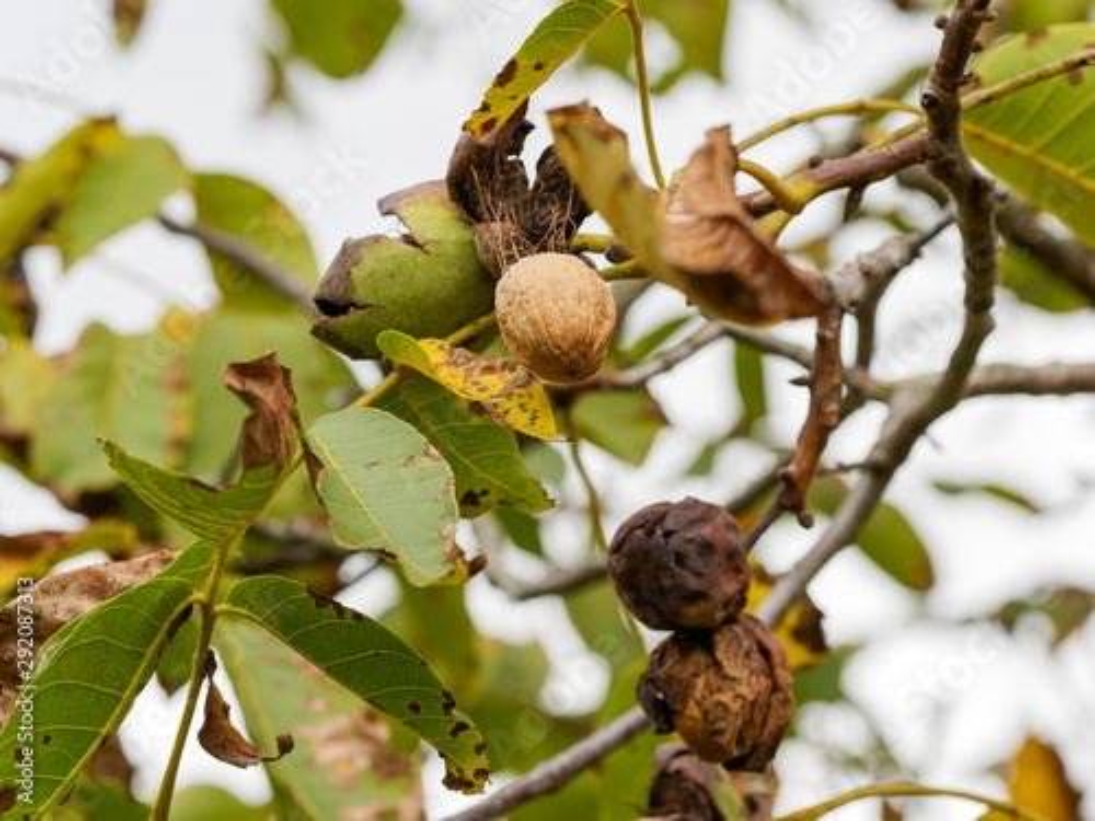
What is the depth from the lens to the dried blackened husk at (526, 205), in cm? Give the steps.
Opposite edges: (510, 116), (580, 255)
Actual size across the line of sight: about 5.0 cm
Apparent size = sqrt((580 - 510)^2 + (255 - 116)^2) = 156 px
Focal length: about 3130 px
Depth = focal length * actual size / apparent size = 3130 * 5.0 / 156 = 100.3 cm
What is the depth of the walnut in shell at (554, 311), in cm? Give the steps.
Opposite edges: (554, 253), (554, 384)
Actual size across the line of sight: about 4.0 cm
Apparent size = 384 - 253 = 131 px
Depth = focal length * actual size / apparent size = 3130 * 4.0 / 131 = 95.6 cm
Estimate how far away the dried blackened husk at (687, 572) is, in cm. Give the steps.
Opposite edges: (607, 564), (748, 564)
Actual size across the line of sight: about 4.5 cm
Apparent size = 748 - 607 = 141 px
Depth = focal length * actual size / apparent size = 3130 * 4.5 / 141 = 99.9 cm
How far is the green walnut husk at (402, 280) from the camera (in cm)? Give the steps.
Opposite edges: (310, 330), (478, 256)
Actual size across the line of sight: about 5.9 cm
Apparent size = sqrt((478 - 310)^2 + (330 - 256)^2) = 184 px
Depth = focal length * actual size / apparent size = 3130 * 5.9 / 184 = 100.4 cm
